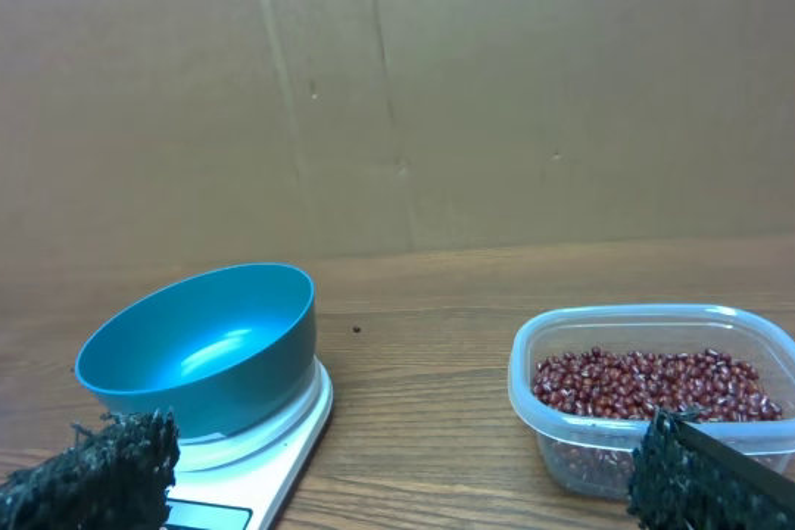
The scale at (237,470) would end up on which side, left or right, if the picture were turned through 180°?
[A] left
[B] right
B
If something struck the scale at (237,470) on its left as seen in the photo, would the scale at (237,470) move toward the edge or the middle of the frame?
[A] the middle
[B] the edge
A
